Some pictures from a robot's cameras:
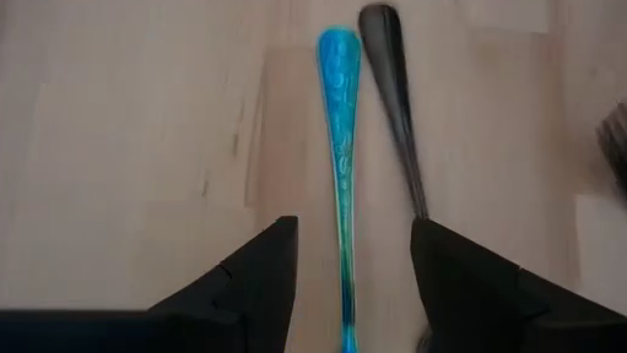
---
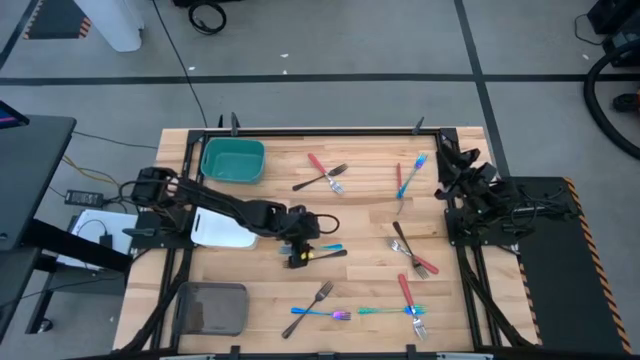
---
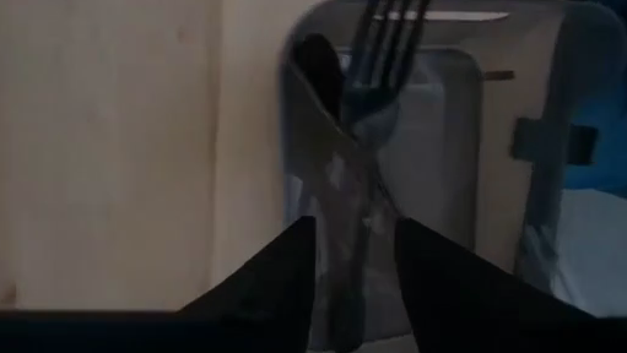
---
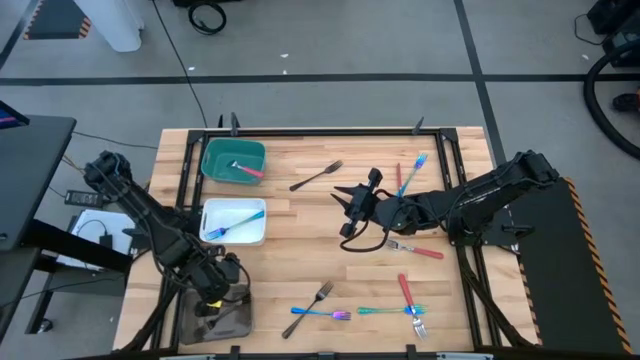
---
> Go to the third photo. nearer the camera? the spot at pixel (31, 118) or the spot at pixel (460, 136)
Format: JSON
{"answer": "spot at pixel (31, 118)"}
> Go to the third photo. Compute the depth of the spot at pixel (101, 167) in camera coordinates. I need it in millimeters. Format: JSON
{"answer_mm": 198}
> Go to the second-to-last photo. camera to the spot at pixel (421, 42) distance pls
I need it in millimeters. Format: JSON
{"answer_mm": 220}
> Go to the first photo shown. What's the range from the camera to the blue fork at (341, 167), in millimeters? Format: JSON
{"answer_mm": 163}
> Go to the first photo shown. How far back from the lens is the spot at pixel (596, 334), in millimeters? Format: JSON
{"answer_mm": 44}
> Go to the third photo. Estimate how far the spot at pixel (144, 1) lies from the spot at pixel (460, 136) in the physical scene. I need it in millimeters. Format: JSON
{"answer_mm": 187}
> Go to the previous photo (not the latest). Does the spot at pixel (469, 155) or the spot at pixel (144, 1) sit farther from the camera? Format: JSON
{"answer": "spot at pixel (469, 155)"}
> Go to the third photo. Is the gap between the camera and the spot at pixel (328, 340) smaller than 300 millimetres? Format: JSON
{"answer": true}
